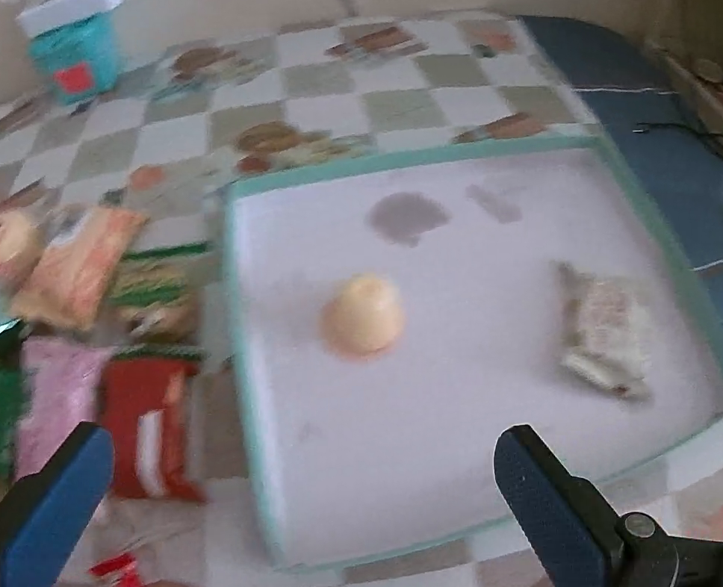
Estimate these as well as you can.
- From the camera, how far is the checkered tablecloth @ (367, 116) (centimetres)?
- 36.7 centimetres
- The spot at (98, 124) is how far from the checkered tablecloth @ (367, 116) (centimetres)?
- 26.1 centimetres
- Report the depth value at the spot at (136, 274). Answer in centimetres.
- 25.7 centimetres
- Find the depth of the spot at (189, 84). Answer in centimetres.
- 39.9 centimetres
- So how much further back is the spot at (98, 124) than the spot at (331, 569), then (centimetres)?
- 17.9 centimetres
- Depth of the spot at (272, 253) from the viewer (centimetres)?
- 28.8 centimetres
